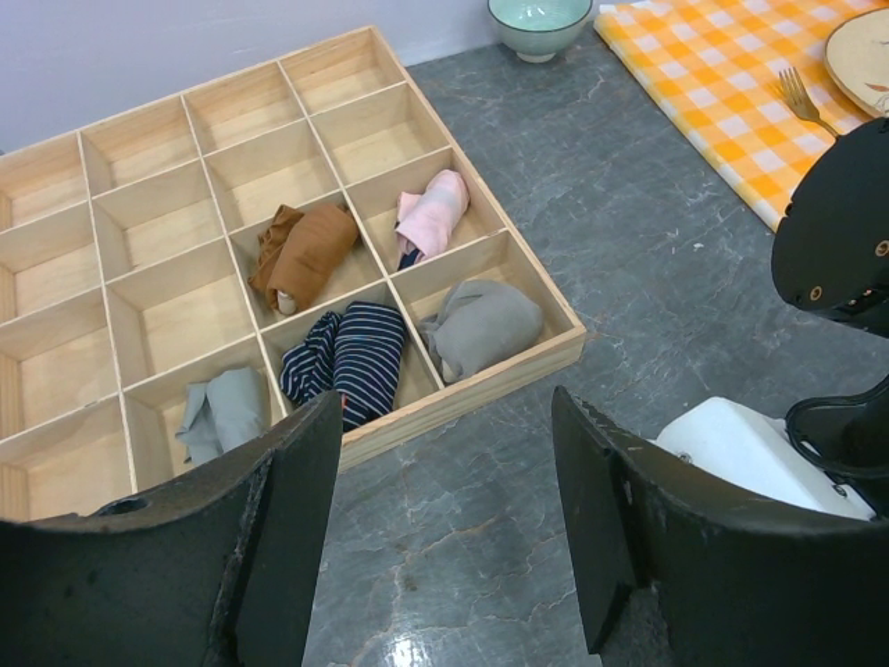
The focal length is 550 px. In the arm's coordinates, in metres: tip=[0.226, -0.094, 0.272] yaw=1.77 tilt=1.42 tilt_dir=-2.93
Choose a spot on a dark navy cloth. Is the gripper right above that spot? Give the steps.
Dark navy cloth: at (371, 336)
Spot straight below the gripper: (481, 556)
Gap right in the picture ≈ -0.075 m
Gap up in the picture ≈ 0.149 m
Picture right, in the arm's axes = (cos(yaw), sin(yaw)) = (cos(1.77), sin(1.77)) = (-0.198, 0.980)
Picture up, in the arm's axes = (-sin(yaw), cos(yaw)) = (-0.980, -0.198)
Move = gap right × picture right + gap up × picture up = -0.075 × (-0.198, 0.980) + 0.149 × (-0.980, -0.198) = (-0.131, -0.103) m
Goal = tip + move = (0.226, -0.094) + (-0.131, -0.103) = (0.095, -0.197) m
Length of the move = √((-0.131)² + (-0.103)²) = 0.167 m
Lined up (within 0.02 m)? 0.167 ≥ 0.02, so no
